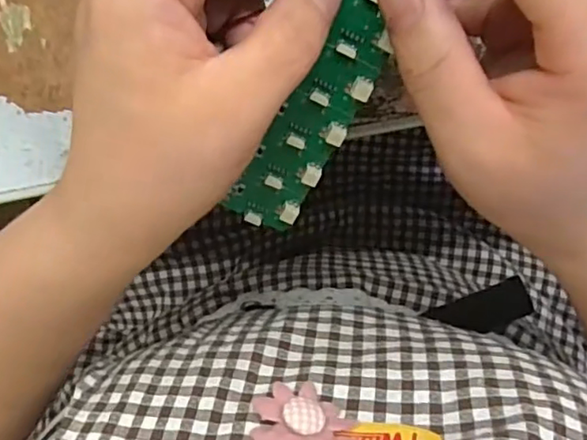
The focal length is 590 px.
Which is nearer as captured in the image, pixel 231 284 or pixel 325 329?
pixel 325 329

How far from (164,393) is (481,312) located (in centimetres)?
22.1

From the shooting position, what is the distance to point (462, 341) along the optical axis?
0.250 metres

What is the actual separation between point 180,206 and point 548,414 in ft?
0.469

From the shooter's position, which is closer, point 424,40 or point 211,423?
point 424,40

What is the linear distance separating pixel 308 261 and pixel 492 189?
224mm

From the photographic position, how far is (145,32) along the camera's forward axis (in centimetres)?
16.1

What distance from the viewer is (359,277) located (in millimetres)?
369

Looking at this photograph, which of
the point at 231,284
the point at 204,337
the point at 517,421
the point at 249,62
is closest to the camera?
the point at 249,62

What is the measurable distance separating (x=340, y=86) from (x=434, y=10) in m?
0.049

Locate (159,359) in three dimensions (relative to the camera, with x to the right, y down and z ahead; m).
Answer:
(-0.055, 0.057, 0.241)

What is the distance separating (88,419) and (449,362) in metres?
0.138

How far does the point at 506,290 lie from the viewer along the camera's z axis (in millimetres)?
370

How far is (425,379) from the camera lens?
0.748ft

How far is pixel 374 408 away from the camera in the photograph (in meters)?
0.221

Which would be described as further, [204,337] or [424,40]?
[204,337]

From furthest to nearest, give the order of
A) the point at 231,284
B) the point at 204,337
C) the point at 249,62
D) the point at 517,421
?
the point at 231,284
the point at 204,337
the point at 517,421
the point at 249,62

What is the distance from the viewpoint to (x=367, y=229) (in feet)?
1.520

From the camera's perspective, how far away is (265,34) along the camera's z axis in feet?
0.568

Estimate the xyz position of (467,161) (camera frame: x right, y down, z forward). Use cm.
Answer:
(5.4, -1.8, 18.6)

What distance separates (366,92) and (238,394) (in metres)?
0.121

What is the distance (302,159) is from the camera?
0.230m

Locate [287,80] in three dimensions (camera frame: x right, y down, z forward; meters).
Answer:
(-0.002, -0.042, 0.177)
